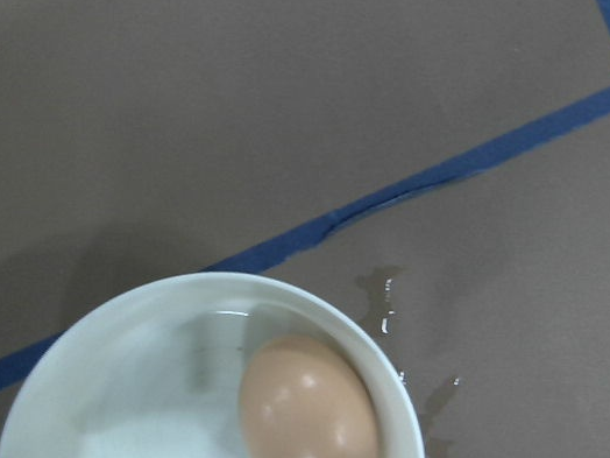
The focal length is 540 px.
[request] Which is further into the scene, the spot at pixel <390, 132> or the spot at pixel <360, 380>?
[reply] spot at pixel <390, 132>
[request] Compute the depth of the spot at pixel <181, 258> in camera coordinates. [centimetres] Just the number.
[reply] 20.0
[request] So how far away from us is the spot at pixel <65, 35> in this picture in centimetres? Just the number.
[reply] 19.6
[request] Taking depth into account, what's the distance between the spot at pixel <360, 380> and the spot at pixel <181, 258> in centimetres? Just the number.
[reply] 7.8
[request] Give me the depth of the spot at pixel <389, 157>. [centimetres] Just the number.
[reply] 21.0
